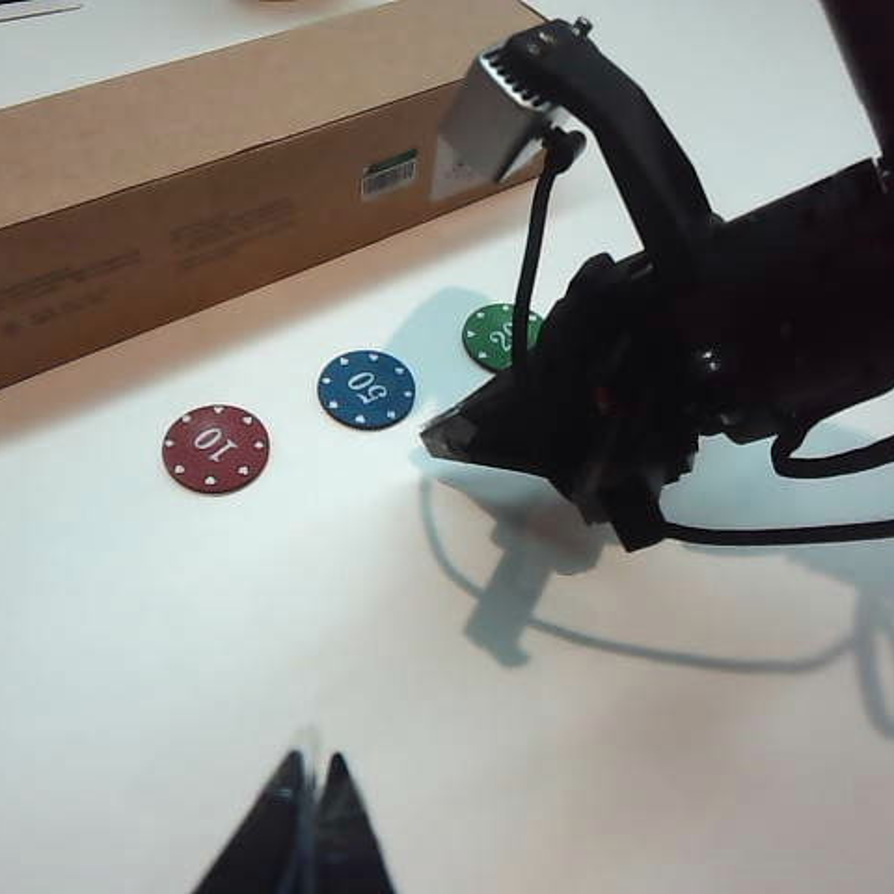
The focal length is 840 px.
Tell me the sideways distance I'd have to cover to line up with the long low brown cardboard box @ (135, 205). Left: 3.3 inches.
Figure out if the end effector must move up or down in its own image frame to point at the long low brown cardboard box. Up.
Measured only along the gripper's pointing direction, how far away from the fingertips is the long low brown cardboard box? 9.3 inches.
